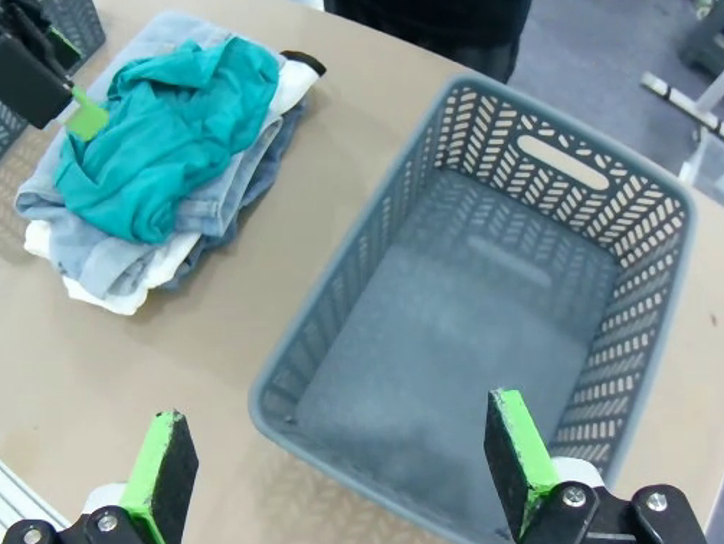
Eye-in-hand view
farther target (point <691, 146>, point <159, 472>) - Point <691, 146>.
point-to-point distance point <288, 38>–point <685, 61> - 1964 mm.
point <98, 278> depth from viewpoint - 351 mm.
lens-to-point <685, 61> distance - 1761 mm.
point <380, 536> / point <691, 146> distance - 1833 mm.
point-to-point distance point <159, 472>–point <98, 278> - 291 mm.
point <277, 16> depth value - 570 mm.
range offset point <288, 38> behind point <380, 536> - 176 mm.
